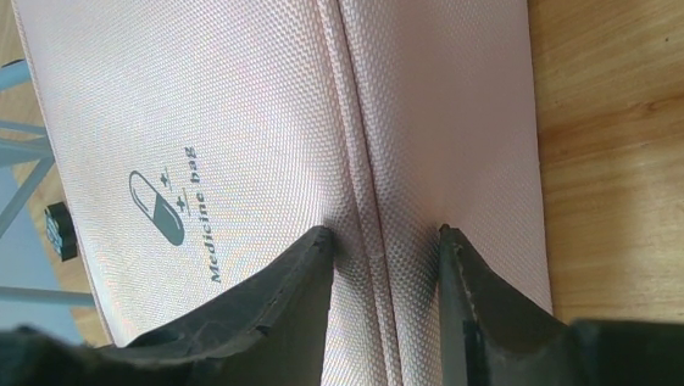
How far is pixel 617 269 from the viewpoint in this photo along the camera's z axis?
178 millimetres

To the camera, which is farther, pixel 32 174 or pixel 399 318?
pixel 32 174

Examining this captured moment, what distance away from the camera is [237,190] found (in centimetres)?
16.8

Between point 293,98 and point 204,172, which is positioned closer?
point 293,98

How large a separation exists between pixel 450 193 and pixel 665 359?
0.113 meters

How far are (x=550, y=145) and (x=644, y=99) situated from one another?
0.121 feet

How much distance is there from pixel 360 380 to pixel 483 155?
0.074 metres

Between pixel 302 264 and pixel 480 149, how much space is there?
0.070 meters

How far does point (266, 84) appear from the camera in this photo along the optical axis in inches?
5.53

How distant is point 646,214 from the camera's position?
0.164 meters

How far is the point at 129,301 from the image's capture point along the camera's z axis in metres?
0.264

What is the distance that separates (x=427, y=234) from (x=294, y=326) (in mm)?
54

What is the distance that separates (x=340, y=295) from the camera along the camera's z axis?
0.472 feet

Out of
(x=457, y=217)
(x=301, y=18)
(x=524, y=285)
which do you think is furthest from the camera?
(x=524, y=285)

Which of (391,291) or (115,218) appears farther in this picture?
(115,218)

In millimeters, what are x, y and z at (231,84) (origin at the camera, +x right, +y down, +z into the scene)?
(-31, -31, 152)

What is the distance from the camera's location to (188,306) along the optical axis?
21.9 cm

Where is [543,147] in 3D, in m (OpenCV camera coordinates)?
(0.075, -0.017, 0.186)

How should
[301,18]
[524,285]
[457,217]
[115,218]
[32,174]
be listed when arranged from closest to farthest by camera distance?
1. [301,18]
2. [457,217]
3. [524,285]
4. [115,218]
5. [32,174]

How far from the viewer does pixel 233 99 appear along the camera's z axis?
154 millimetres

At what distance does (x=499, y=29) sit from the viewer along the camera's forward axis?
157mm

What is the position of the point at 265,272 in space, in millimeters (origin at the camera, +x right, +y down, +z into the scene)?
(-15, 16, 110)
